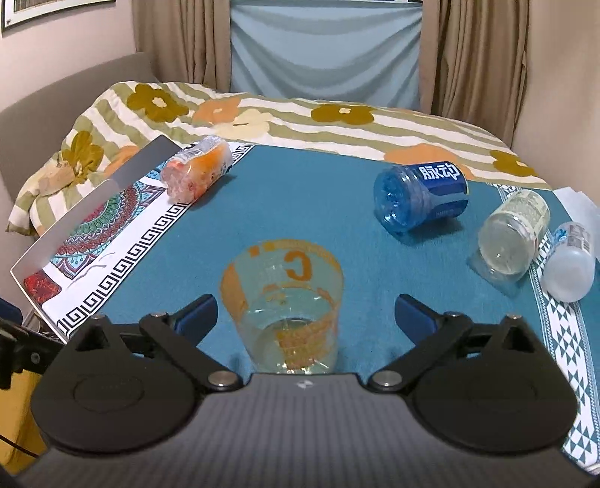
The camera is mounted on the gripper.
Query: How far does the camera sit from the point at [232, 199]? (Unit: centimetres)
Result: 32.4
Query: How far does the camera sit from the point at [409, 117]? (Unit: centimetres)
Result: 102.7
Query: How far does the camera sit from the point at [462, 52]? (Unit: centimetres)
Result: 100.5
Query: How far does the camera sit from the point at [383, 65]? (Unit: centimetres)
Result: 130.2
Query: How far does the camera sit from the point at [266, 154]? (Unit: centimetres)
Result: 41.9
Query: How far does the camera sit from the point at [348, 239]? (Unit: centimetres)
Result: 26.7
